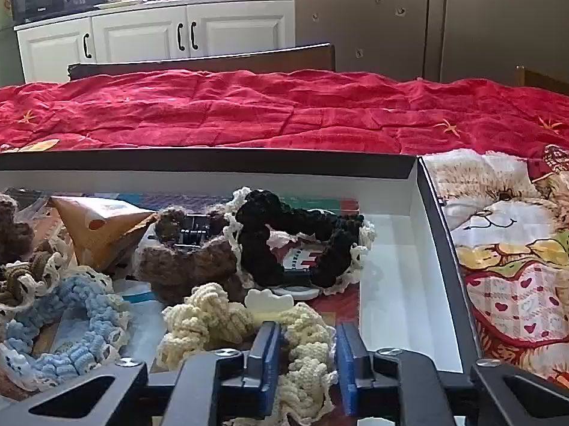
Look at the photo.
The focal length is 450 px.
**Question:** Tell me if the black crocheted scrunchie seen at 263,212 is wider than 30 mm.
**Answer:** Yep

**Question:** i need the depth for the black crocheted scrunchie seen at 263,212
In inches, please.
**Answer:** 8.0 in

